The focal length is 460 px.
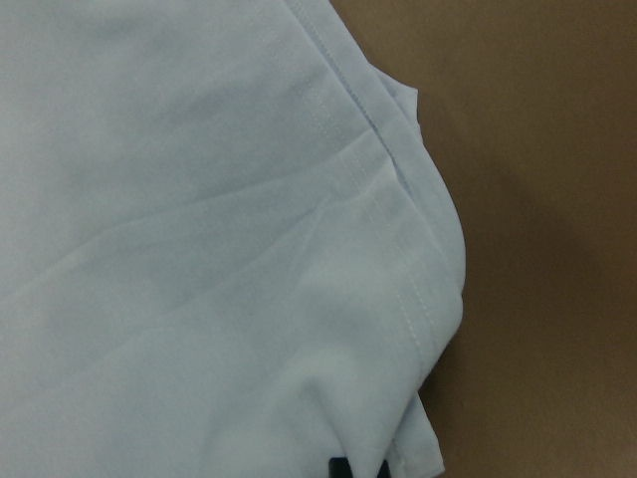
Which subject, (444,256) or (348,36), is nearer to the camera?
(444,256)

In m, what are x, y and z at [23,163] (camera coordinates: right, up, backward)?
(-0.144, 0.036, -0.223)

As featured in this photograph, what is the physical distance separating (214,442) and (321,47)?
0.18m

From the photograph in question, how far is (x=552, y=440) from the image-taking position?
0.20 m

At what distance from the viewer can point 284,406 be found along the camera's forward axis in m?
0.18

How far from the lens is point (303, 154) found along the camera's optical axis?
21.1 centimetres

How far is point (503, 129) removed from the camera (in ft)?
0.67

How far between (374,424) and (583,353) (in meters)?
0.10

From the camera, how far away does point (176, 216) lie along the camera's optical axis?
0.21m

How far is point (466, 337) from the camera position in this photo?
0.20 metres

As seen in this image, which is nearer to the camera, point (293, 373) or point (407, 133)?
point (293, 373)

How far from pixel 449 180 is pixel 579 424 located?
11.8 centimetres

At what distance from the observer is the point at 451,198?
20.6 cm

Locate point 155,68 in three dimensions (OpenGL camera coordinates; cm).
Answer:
(-7.9, 8.2, -22.2)

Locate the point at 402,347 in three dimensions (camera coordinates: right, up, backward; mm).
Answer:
(31, -41, -174)

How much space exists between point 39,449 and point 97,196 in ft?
0.37

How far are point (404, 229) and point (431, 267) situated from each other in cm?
1.9

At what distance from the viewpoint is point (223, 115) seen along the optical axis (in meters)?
0.22

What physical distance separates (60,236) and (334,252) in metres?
0.13

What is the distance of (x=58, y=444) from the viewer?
19.5 centimetres
